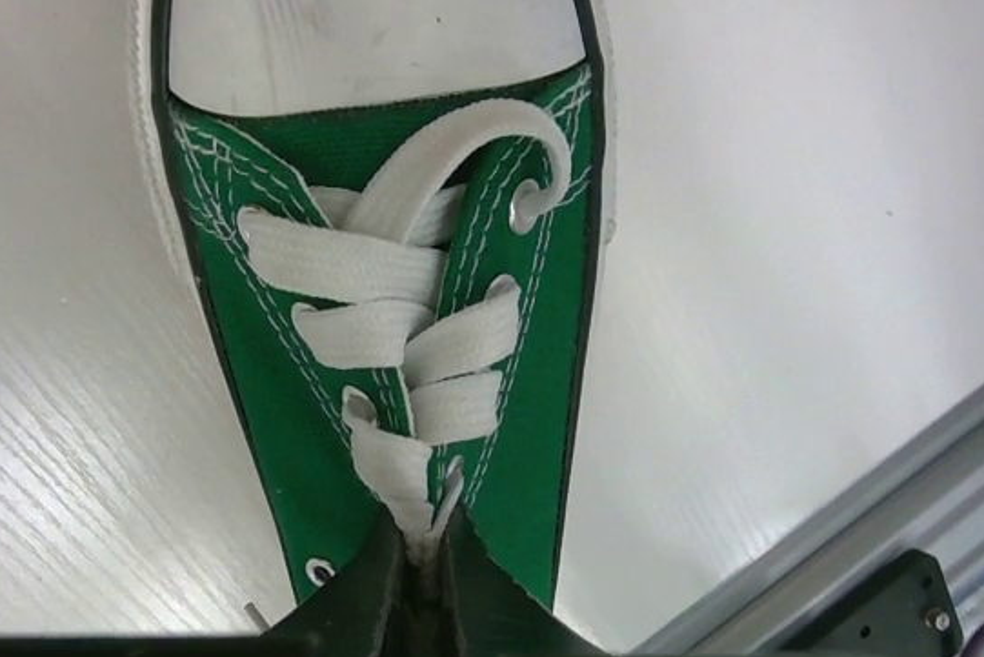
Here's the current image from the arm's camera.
Question: State the distance between the gripper fingertips and the shoe seen at 381,173. Roughly is fine.
Answer: It measures 0.07 meters.

